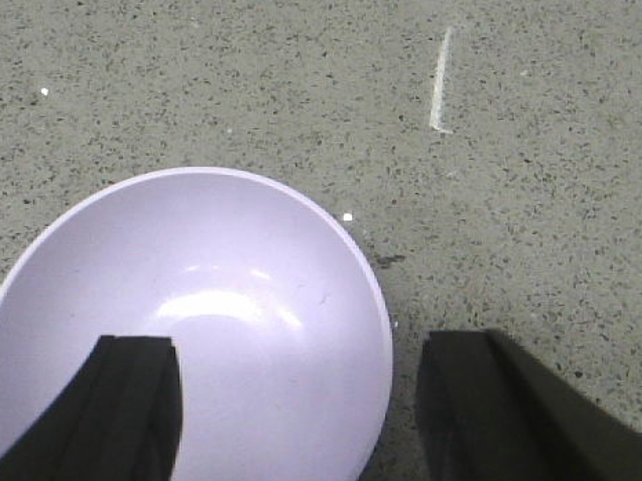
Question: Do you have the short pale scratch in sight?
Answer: yes

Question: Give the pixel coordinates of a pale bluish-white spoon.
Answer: not in view

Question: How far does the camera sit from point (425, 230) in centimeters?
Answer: 30.5

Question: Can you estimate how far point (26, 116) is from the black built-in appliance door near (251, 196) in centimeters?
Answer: not visible

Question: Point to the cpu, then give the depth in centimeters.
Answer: not visible

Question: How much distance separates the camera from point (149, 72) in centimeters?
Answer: 33.8

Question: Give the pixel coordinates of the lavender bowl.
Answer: (189, 348)

